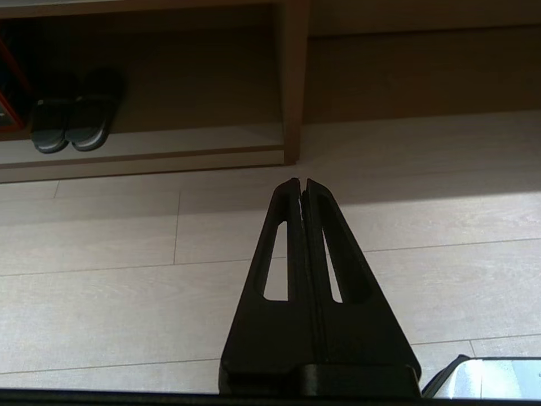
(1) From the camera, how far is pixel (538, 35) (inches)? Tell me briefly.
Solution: It's roughly 46.0 inches from the lens.
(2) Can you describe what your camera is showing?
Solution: My black gripper, with its fingers together, is above a pale plank floor beside a wooden shelf unit that has dark footwear at the left.
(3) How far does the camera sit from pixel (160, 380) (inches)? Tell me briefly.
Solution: Looks like 25.7 inches.
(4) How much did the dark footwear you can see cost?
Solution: I can't tell from a photo.
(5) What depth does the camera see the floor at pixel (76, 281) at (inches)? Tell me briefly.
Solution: I'd estimate 30.0 inches.
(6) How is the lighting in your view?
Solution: Rather dim, with shadows under the furniture.
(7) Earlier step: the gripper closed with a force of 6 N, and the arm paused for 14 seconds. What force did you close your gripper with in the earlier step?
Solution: I closed it with a force of 6 N.
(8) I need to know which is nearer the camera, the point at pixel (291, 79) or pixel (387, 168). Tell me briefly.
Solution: The point at pixel (291, 79) is nearer the lens.
